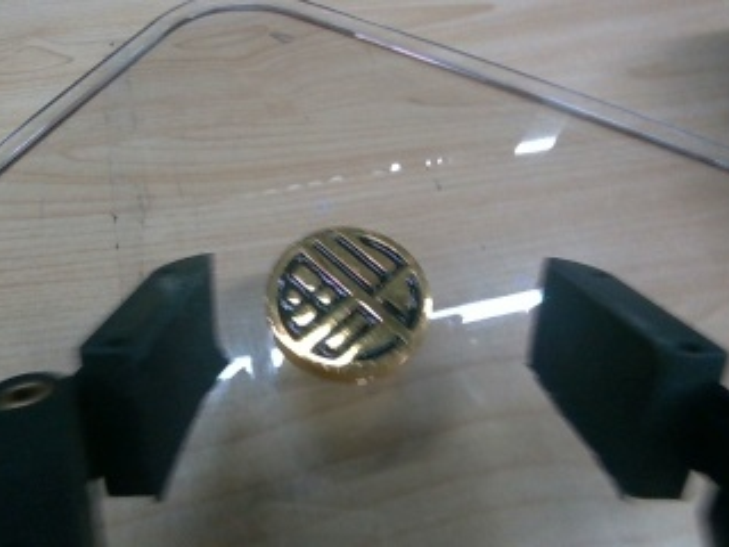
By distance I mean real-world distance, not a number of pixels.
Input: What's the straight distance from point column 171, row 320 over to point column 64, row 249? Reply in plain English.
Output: As the crow flies, point column 171, row 320 to point column 64, row 249 is 8.4 cm.
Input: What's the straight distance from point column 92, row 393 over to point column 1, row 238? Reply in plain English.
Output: As the crow flies, point column 92, row 393 to point column 1, row 238 is 10.2 cm.
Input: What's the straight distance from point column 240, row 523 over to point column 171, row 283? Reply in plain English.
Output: As the crow flies, point column 240, row 523 to point column 171, row 283 is 5.7 cm.
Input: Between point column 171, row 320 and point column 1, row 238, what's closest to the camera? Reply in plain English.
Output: Of point column 171, row 320 and point column 1, row 238, the one in front from the camera's view is point column 171, row 320.
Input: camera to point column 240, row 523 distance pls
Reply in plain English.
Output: Measured from the camera, point column 240, row 523 is 10.5 cm away.
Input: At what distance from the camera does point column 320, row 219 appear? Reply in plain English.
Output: From where the picture was taken, point column 320, row 219 is about 14.9 cm away.
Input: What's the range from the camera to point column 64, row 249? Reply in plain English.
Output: In camera coordinates, point column 64, row 249 has a depth of 13.6 cm.
